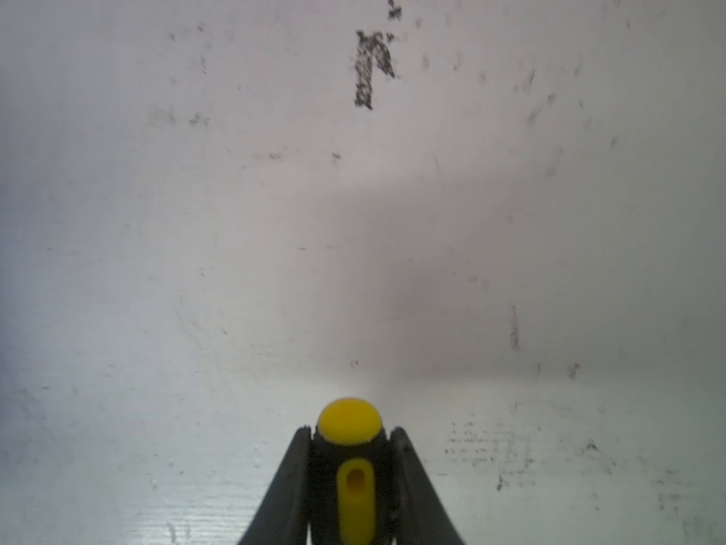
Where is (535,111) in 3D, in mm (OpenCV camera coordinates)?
(96, -84, 174)

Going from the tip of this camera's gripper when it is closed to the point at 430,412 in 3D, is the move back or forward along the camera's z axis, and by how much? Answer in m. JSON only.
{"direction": "forward", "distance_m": 0.061}

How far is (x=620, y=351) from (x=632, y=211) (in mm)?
69

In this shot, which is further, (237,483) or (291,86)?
(291,86)

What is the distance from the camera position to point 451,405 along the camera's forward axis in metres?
0.157

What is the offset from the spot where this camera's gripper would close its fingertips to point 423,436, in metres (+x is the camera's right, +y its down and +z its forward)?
(0.035, 0.027, 0.060)

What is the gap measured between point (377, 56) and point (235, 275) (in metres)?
0.145

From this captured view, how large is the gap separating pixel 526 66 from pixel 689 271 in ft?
0.435

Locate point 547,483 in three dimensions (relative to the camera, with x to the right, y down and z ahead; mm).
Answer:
(89, 95, 152)

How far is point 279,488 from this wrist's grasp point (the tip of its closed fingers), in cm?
3.0

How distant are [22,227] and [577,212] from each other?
311 millimetres

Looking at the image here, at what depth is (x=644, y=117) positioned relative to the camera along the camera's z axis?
173mm

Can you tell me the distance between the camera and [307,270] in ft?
0.539

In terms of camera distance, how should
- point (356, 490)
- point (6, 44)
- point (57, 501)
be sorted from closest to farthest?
point (356, 490) → point (57, 501) → point (6, 44)

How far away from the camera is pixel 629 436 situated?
0.155 metres

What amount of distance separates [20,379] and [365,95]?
0.240 m

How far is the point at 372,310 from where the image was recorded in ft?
0.531

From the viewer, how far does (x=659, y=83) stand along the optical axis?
17.5cm

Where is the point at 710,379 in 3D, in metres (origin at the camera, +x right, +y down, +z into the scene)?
(0.170, 0.049, 0.157)

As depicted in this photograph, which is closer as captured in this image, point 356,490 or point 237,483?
point 356,490

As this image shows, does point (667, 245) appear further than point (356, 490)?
Yes

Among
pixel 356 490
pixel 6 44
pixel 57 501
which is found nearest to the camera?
pixel 356 490

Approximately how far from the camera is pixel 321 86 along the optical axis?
0.177 meters

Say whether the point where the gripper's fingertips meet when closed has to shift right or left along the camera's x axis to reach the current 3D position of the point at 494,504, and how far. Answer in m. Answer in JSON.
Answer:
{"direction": "right", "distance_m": 0.068}

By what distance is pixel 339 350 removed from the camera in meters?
0.159

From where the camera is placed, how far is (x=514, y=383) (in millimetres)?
158

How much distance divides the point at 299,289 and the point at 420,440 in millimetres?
94
